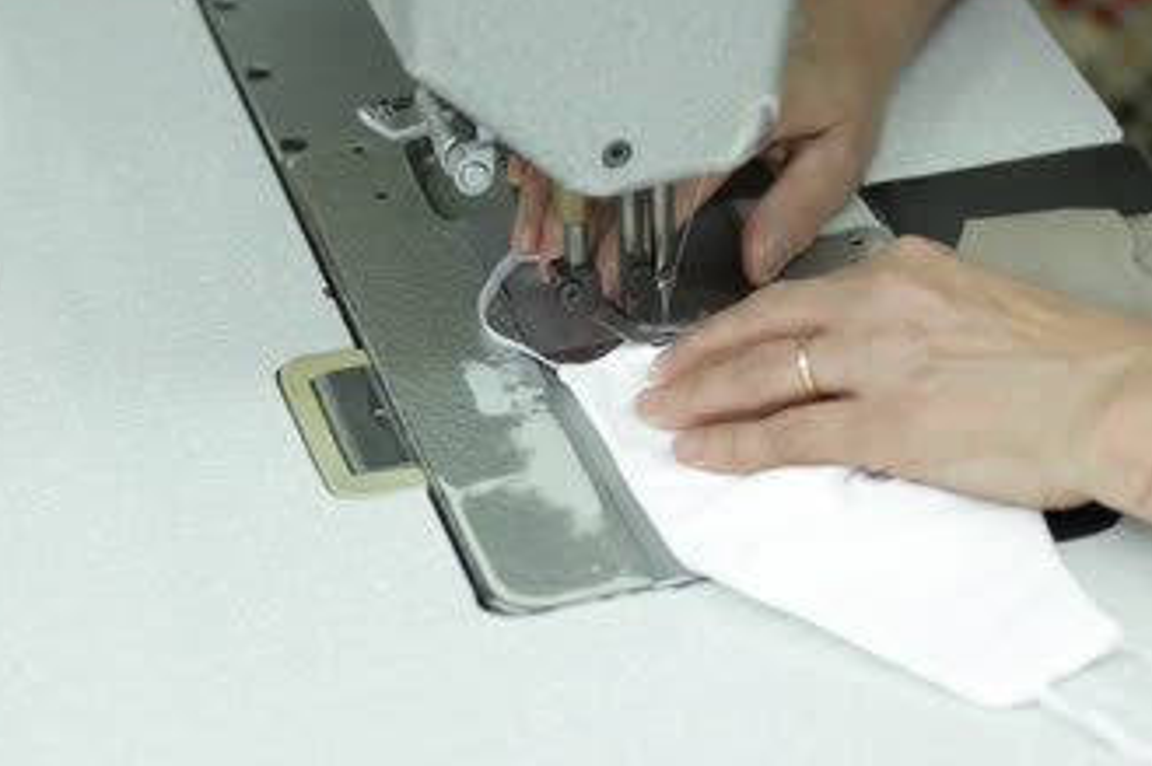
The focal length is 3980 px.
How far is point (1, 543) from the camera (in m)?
1.257
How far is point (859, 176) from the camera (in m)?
1.424
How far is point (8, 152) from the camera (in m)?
1.457
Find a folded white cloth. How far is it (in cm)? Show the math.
Location: (863, 557)
Opposite edges: (561, 376), (1101, 655)
Apparent span = √((1101 − 561)² + (655 − 376)²) = 608 px
Actual span ≈ 19.0 cm
Depth = focal length × actual span ÷ apparent span = 3980 × 19.0 ÷ 608 = 124.4 cm
